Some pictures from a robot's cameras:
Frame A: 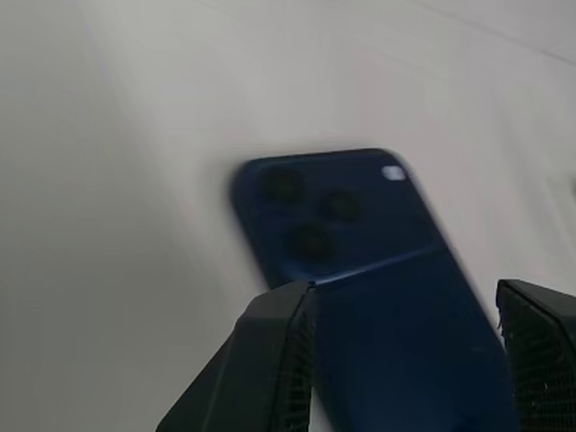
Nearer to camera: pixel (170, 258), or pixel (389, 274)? Pixel (170, 258).
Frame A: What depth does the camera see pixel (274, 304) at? 8.7cm.
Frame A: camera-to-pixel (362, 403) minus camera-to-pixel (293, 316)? 6.8cm.
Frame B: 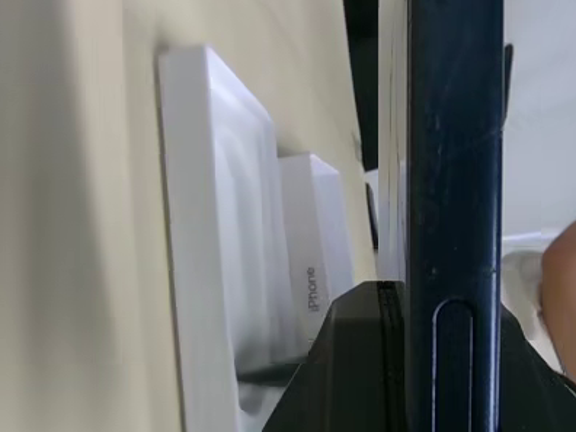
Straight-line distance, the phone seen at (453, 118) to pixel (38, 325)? 12.5cm.
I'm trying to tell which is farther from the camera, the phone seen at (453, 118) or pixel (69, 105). Pixel (69, 105).
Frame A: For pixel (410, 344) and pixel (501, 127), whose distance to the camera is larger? Pixel (501, 127).
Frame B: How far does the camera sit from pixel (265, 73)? 37.8cm.
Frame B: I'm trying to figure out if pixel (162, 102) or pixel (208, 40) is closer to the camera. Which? Pixel (162, 102).
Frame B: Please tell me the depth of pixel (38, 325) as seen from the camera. 14.8cm.
